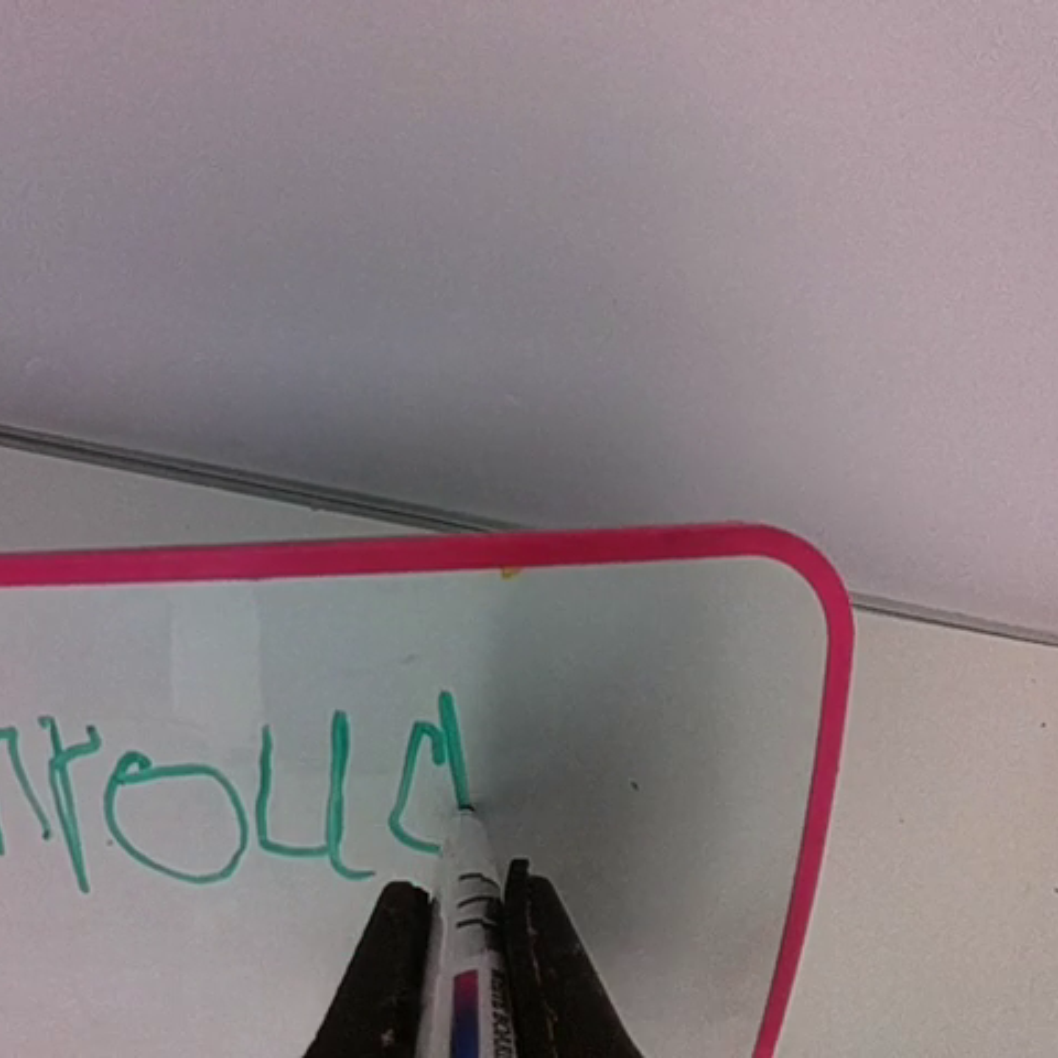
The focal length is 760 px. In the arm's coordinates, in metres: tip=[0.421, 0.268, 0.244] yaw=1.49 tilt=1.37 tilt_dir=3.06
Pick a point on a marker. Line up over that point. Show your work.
Marker: pixel (466, 1019)
Spot straight below the gripper: (479, 912)
Error right in the picture: about -0.002 m
Error up in the picture: about -0.021 m
Picture right, in the arm's axes = (cos(yaw), sin(yaw)) = (cos(1.49), sin(1.49)) = (0.081, 0.997)
Picture up, in the arm's axes = (-sin(yaw), cos(yaw)) = (-0.997, 0.081)
Move = error right * picture right + error up * picture up = -0.002 * (0.081, 0.997) + (-0.021) * (-0.997, 0.081) = (0.021, -0.004) m
Goal = tip + move = (0.421, 0.268) + (0.021, -0.004) = (0.442, 0.264) m
Length of the move = sqrt(0.021^2 + (-0.004)^2) = 0.021 m
Lined up already (within 0.02 m)? 0.021 >= 0.02, so no
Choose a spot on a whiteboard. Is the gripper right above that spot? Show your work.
Whiteboard: pixel (98, 805)
Spot straight below the gripper: (479, 912)
Error right in the picture: about -0.074 m
Error up in the picture: about 0.028 m
Picture right, in the arm's axes = (cos(yaw), sin(yaw)) = (cos(1.49), sin(1.49)) = (0.081, 0.997)
Picture up, in the arm's axes = (-sin(yaw), cos(yaw)) = (-0.997, 0.081)
Move = error right * picture right + error up * picture up = -0.074 * (0.081, 0.997) + 0.028 * (-0.997, 0.081) = (-0.034, -0.072) m
Goal = tip + move = (0.421, 0.268) + (-0.034, -0.072) = (0.387, 0.196) m
Length of the move = sqrt((-0.034)^2 + (-0.072)^2) = 0.080 m
Lined up (within 0.02 m)? 0.080 >= 0.02, so no
